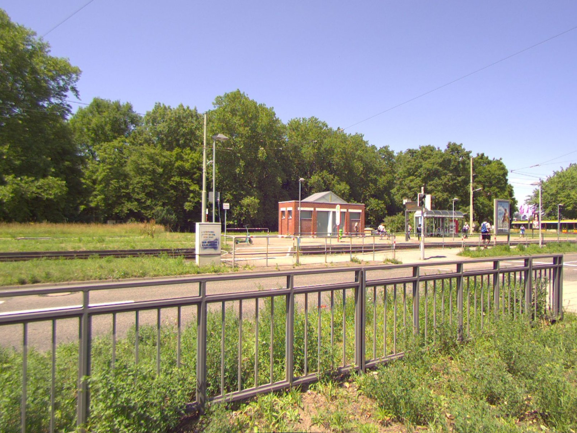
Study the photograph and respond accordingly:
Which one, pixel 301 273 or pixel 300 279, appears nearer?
pixel 300 279

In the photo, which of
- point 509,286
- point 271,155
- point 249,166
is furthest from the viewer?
point 271,155

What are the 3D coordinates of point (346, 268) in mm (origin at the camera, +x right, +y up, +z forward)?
(2068, -1796, 12724)

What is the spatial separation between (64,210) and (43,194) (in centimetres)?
522

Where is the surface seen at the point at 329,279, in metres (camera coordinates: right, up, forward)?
(1.13, -1.70, 9.87)

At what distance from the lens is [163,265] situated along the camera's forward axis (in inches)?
423

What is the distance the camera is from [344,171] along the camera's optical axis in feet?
238

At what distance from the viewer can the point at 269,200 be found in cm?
6092

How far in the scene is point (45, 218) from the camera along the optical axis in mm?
38654

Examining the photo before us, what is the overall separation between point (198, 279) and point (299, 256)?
226 inches

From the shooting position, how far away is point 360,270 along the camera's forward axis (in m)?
12.2

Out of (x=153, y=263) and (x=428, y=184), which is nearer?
(x=153, y=263)

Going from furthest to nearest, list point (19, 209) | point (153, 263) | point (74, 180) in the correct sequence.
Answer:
point (74, 180), point (19, 209), point (153, 263)

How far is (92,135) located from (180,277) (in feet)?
205

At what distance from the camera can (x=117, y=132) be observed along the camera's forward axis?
64.5 metres

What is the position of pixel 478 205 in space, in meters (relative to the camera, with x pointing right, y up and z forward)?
(34.54, 1.87, 64.47)

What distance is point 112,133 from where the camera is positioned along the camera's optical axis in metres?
61.4

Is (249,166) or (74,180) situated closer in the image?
(74,180)

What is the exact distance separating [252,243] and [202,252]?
10.9m

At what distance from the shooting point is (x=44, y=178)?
3656 centimetres

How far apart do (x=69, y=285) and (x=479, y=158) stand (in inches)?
3250

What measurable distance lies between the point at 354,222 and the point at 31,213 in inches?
1400

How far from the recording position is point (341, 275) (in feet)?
35.0
